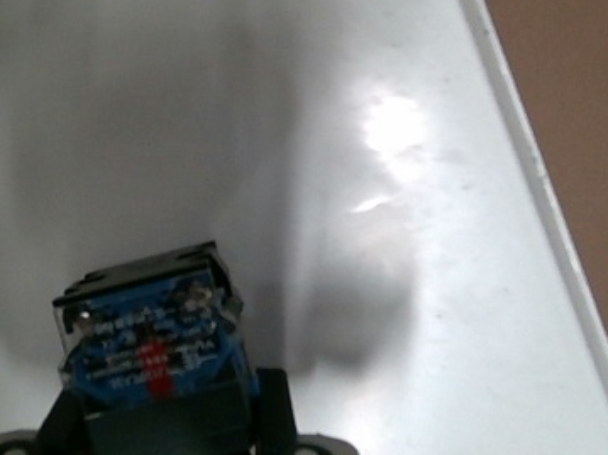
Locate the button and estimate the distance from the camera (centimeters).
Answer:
(149, 330), 13.4 centimeters

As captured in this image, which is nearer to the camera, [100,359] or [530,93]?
[100,359]

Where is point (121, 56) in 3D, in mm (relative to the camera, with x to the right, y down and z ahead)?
(-43, -41, 149)

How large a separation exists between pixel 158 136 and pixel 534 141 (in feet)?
0.660

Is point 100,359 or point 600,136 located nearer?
point 100,359

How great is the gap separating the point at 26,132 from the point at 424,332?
4.24 inches

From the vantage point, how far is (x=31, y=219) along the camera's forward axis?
15.5cm

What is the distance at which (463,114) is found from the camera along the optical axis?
0.154 m

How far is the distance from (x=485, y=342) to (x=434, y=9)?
80 mm

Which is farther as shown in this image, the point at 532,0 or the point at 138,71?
the point at 532,0

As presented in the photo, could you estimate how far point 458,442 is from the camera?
170mm

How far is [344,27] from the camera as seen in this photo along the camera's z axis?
0.150 metres

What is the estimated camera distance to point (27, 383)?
16.3 centimetres

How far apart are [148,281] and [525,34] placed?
0.734 feet

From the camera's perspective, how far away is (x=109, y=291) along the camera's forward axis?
0.134 metres

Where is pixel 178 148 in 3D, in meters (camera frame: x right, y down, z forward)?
(-0.030, -0.019, 0.154)

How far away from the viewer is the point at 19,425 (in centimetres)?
16.4

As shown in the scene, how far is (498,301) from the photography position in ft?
0.537
